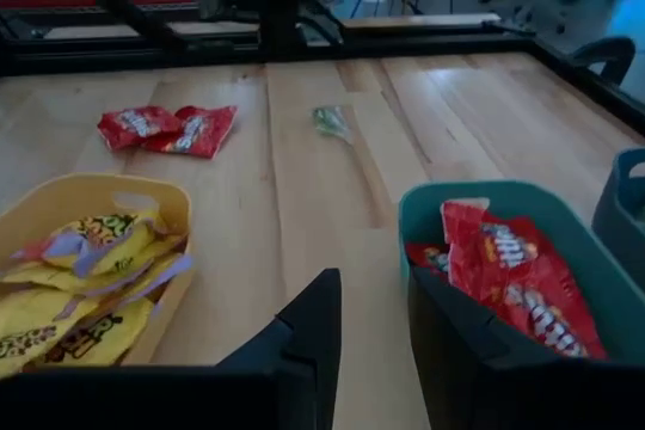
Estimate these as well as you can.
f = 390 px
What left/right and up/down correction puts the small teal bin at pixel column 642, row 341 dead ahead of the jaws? right by 0.136 m, down by 0.062 m
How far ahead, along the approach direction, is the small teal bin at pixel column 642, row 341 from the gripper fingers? 0.053 m
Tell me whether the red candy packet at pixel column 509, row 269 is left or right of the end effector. right
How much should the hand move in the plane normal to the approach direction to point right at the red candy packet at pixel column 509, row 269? right by 0.086 m, down by 0.044 m
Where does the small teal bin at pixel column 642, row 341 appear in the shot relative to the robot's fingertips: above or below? below
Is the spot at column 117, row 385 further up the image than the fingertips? no
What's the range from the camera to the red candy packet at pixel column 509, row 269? 0.208 m
